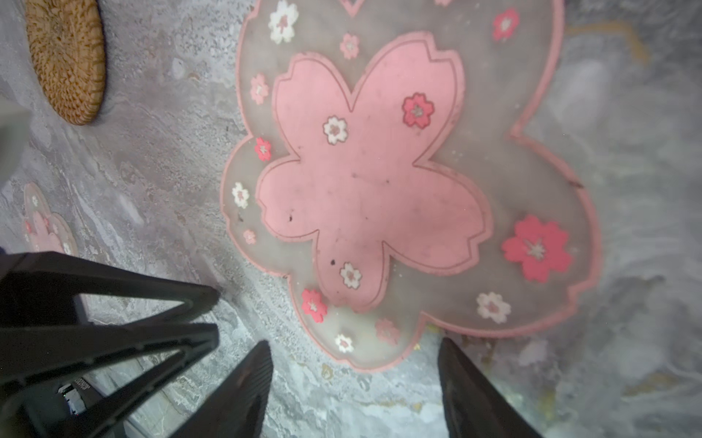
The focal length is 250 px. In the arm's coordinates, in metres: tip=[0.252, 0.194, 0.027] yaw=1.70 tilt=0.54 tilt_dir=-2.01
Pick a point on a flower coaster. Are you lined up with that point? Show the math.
Flower coaster: pixel (372, 181)
Spot straight below the gripper: (368, 326)
Gap right in the picture: about 0.002 m
Gap up in the picture: about 0.060 m
Picture right, in the arm's axes = (cos(yaw), sin(yaw)) = (cos(1.70), sin(1.70)) = (-0.129, 0.992)
Picture up, in the arm's axes = (-sin(yaw), cos(yaw)) = (-0.992, -0.129)
Move = gap right * picture right + gap up * picture up = 0.002 * (-0.129, 0.992) + 0.060 * (-0.992, -0.129) = (-0.060, -0.006) m
New position = tip + move = (0.252, 0.194) + (-0.060, -0.006) = (0.192, 0.188) m
Distance to move = sqrt((-0.060)^2 + (-0.006)^2) = 0.060 m
Lined up (within 0.02 m)? 0.060 >= 0.02, so no
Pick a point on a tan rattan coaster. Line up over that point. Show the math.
Tan rattan coaster: pixel (66, 57)
Spot straight below the gripper: (368, 326)
Gap right in the picture: about -0.230 m
Gap up in the picture: about 0.137 m
Picture right, in the arm's axes = (cos(yaw), sin(yaw)) = (cos(1.70), sin(1.70)) = (-0.129, 0.992)
Picture up, in the arm's axes = (-sin(yaw), cos(yaw)) = (-0.992, -0.129)
Move = gap right * picture right + gap up * picture up = -0.230 * (-0.129, 0.992) + 0.137 * (-0.992, -0.129) = (-0.106, -0.246) m
New position = tip + move = (0.252, 0.194) + (-0.106, -0.246) = (0.146, -0.052) m
Distance to move = sqrt((-0.106)^2 + (-0.246)^2) = 0.268 m
Lined up to begin with (within 0.02 m)? 0.268 >= 0.02, so no
